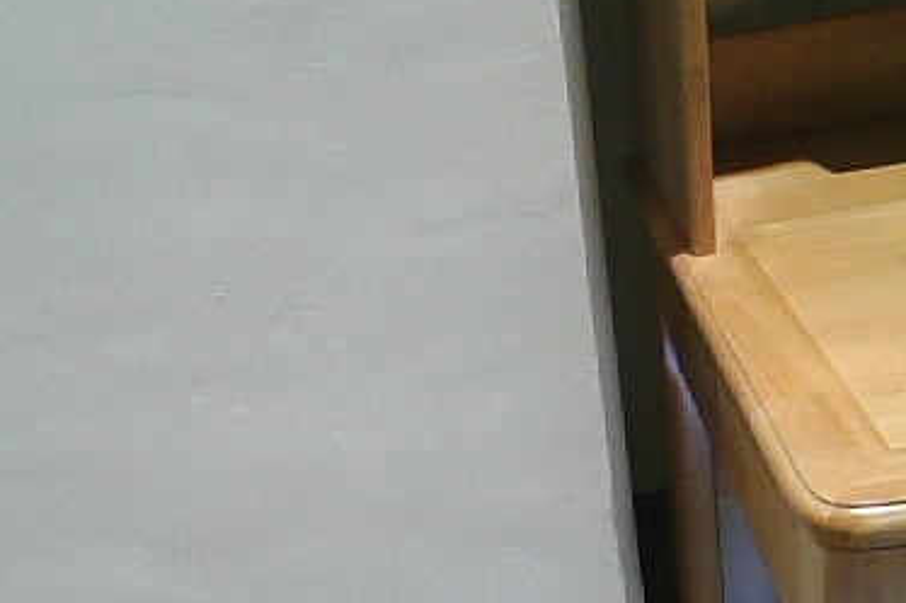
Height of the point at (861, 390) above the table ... 0.000 meters.
